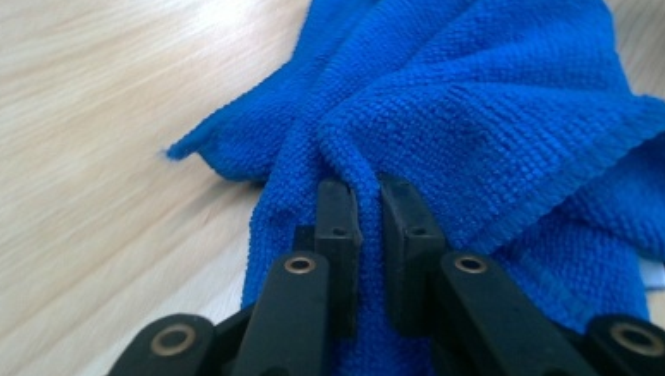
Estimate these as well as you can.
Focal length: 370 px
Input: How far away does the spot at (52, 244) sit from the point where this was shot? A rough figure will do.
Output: ~11 cm
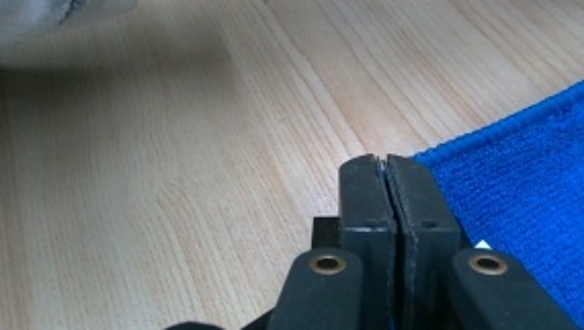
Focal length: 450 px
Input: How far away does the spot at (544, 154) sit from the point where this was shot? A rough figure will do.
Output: ~13 cm
